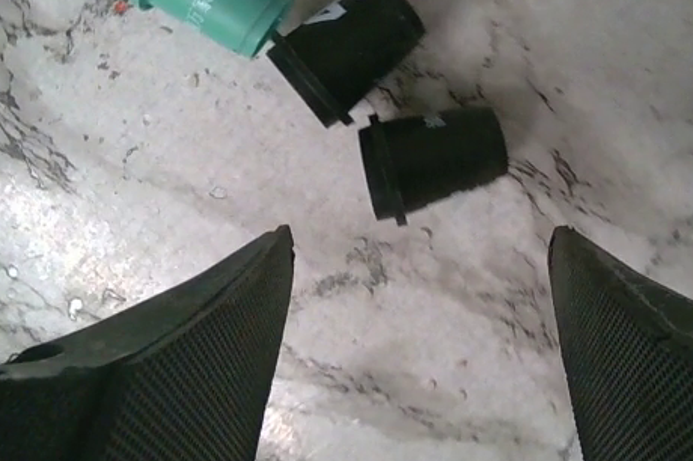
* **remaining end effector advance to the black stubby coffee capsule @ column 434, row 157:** 4 centimetres
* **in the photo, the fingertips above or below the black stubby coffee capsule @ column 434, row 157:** below
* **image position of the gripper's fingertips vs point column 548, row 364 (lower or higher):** higher
